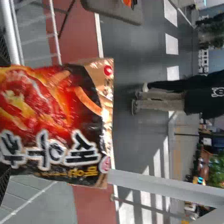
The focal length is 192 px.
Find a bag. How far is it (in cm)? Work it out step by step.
Position in the image: (46, 116)
Endpoints: (32, 174), (36, 68)
Size in pixels = sqrt((36 - 32)**2 + (174 - 68)**2) = 106 px
Actual size ~ 12.4 cm
Distance from the camera = focal length * actual size / size in pixels = 192 * 12.4 / 106 = 22.5 cm
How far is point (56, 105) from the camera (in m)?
0.218
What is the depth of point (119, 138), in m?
2.853
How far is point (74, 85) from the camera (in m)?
0.224
